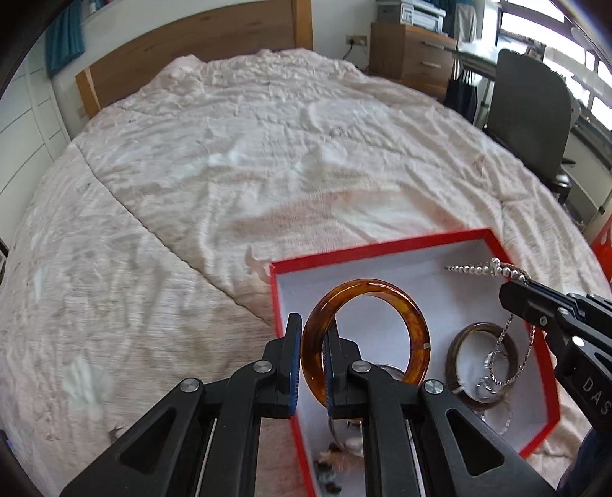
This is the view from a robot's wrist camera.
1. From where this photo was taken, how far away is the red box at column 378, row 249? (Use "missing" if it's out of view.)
about 17.1 cm
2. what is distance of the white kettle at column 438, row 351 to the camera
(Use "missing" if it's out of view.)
missing
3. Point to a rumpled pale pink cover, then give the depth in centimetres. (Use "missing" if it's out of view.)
column 249, row 161, 30.3 cm
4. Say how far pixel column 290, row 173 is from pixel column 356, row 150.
about 11.3 cm
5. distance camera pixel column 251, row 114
about 43.2 cm
